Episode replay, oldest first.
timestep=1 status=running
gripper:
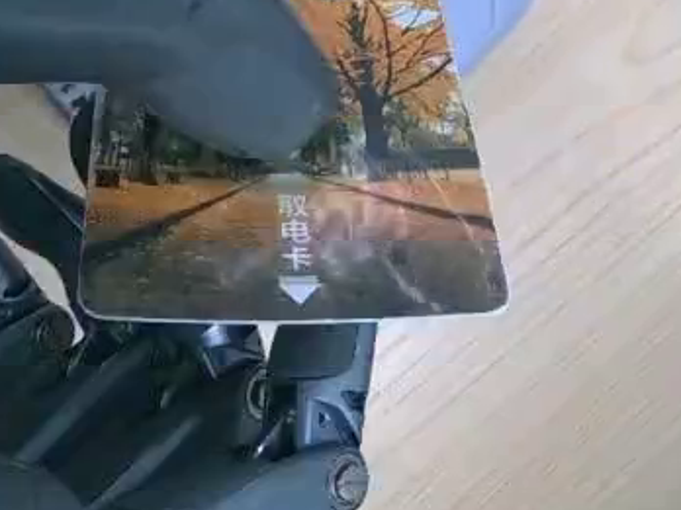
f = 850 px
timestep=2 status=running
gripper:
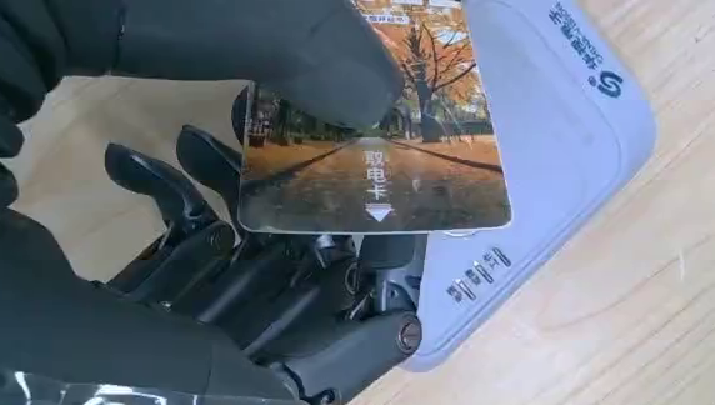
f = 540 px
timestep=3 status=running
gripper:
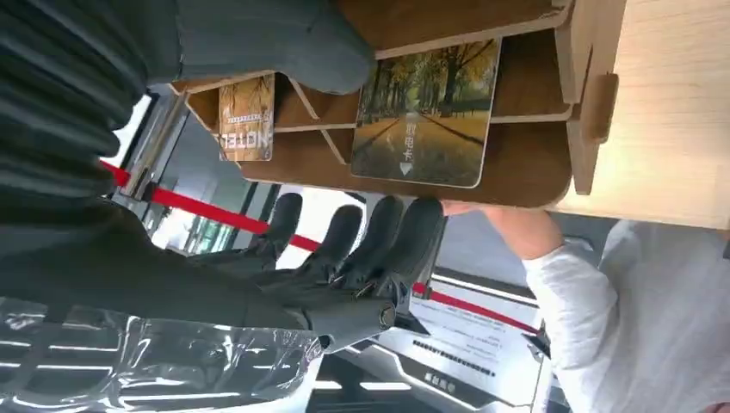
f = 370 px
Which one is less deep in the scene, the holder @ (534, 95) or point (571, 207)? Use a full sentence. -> Of the holder @ (534, 95) and point (571, 207), the shallower in depth is the holder @ (534, 95).
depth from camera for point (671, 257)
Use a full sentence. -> Along the camera's viewing axis, point (671, 257) is 60.8cm out.
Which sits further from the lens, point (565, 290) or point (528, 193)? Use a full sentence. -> Between point (528, 193) and point (565, 290), the object deeper in the scene is point (565, 290).
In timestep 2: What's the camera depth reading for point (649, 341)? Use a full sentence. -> Along the camera's viewing axis, point (649, 341) is 20.8cm out.
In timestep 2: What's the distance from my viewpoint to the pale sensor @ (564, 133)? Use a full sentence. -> The estimated depth of the pale sensor @ (564, 133) from the camera is 17.7cm.
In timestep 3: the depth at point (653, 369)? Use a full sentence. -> Point (653, 369) is at a depth of 57.5cm.
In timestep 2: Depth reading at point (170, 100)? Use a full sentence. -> Point (170, 100) sits 19.1cm from the camera.
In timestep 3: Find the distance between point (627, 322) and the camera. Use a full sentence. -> Along the camera's viewing axis, point (627, 322) is 60.0cm out.
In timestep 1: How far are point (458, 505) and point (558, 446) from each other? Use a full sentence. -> Measured in 3D, the distance from point (458, 505) to point (558, 446) is 4.4cm.
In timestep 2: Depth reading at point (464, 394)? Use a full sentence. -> Seen from the camera, point (464, 394) lies at a depth of 19.7cm.
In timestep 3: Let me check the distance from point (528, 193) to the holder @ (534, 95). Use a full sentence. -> Measured point to point, point (528, 193) and the holder @ (534, 95) are 4.6cm apart.
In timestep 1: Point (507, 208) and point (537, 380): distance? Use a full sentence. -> The distance of point (507, 208) from point (537, 380) is about 6.3cm.
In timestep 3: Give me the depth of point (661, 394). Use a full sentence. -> Looking through the camera, point (661, 394) is about 57.8cm away.
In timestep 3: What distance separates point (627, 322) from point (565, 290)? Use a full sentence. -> The vector from point (627, 322) to point (565, 290) has a length of 12.3cm.
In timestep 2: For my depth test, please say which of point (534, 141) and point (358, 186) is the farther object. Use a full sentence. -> Of point (534, 141) and point (358, 186), the more remote from the camera is point (534, 141).
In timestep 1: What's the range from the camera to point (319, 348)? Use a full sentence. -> From where the picture was taken, point (319, 348) is about 12.4cm away.
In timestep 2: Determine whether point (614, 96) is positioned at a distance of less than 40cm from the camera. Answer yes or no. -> Yes
